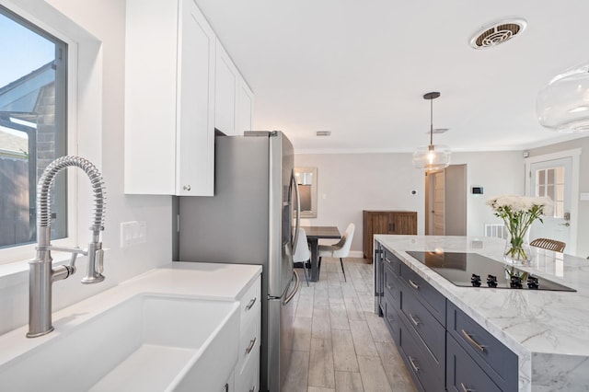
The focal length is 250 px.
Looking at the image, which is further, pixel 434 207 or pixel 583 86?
pixel 434 207

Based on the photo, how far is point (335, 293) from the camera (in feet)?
11.2

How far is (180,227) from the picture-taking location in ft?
5.44

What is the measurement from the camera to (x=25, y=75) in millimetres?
927

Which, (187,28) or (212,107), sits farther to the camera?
(212,107)

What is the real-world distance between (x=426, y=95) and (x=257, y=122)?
220cm

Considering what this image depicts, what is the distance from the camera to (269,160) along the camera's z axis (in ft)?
5.21

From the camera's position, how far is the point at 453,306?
117cm

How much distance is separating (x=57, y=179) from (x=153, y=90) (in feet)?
1.88

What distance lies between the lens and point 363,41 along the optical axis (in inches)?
67.7

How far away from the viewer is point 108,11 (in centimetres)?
114

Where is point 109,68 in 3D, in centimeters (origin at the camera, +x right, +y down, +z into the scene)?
(-86, -60, 115)

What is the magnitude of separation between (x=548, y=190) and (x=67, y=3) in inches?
272

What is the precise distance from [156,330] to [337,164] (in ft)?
16.4

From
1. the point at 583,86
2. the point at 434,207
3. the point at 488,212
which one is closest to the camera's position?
the point at 583,86

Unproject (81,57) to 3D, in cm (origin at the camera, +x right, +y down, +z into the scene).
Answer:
(-95, -62, 110)

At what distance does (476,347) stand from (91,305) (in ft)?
5.05

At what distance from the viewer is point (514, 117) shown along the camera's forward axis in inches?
133

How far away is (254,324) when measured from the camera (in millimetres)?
1416

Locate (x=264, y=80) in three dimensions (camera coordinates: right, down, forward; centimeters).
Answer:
(-28, -109, 232)

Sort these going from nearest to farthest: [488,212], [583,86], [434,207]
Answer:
[583,86] → [488,212] → [434,207]

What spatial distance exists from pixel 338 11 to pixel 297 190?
3.78 feet

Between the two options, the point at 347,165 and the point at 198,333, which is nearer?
the point at 198,333
